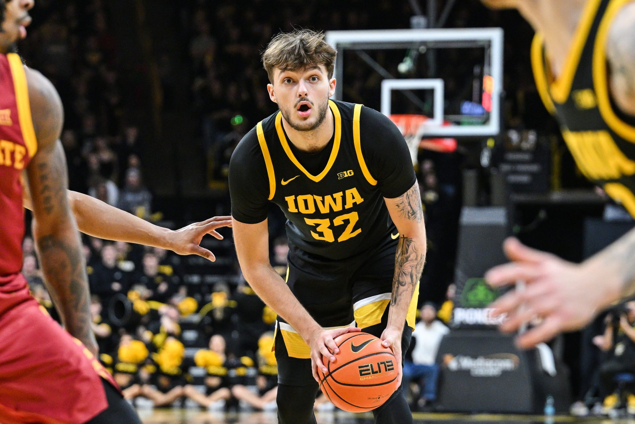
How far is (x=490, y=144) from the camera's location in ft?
77.6

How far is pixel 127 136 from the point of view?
32398 millimetres

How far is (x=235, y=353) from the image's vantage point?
77.2ft

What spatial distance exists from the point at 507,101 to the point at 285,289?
23852 millimetres

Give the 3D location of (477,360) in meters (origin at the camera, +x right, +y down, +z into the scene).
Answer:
(2.09, 1.94, 21.25)

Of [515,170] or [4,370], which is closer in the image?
[4,370]

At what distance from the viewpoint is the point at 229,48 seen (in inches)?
1364

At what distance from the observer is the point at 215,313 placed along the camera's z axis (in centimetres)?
2443

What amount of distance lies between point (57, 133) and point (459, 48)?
18.0 m

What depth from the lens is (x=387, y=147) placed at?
8.59 metres

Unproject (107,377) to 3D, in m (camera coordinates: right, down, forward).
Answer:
(-0.74, 0.58, 5.72)

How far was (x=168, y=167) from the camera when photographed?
35.2 metres

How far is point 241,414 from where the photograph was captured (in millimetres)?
21819

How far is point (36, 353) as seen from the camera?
548 centimetres

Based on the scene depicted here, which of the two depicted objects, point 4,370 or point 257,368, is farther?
point 257,368

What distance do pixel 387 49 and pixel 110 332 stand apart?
606 cm

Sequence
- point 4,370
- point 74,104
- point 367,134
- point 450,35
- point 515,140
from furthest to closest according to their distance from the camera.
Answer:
point 74,104
point 515,140
point 450,35
point 367,134
point 4,370

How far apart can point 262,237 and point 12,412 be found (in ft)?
12.1

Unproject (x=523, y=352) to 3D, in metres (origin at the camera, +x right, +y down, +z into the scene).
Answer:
(2.72, 1.85, 21.48)

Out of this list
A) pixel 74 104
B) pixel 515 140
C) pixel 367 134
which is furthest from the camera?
pixel 74 104

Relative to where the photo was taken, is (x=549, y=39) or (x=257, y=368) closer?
(x=549, y=39)

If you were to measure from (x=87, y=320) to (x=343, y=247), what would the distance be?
129 inches

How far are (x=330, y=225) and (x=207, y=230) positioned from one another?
1153 millimetres
